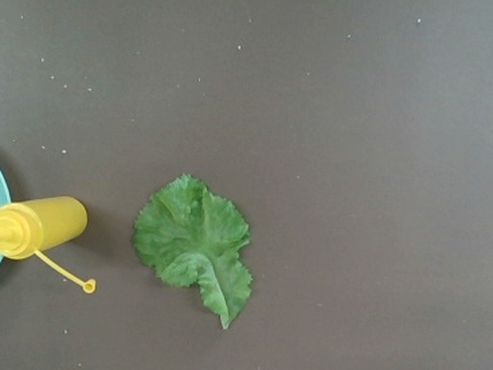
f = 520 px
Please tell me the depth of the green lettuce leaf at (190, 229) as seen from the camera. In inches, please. 22.3in
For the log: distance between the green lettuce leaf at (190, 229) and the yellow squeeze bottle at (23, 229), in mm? 188mm
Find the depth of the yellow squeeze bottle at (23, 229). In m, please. 0.427m
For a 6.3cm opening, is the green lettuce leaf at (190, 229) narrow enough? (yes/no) no
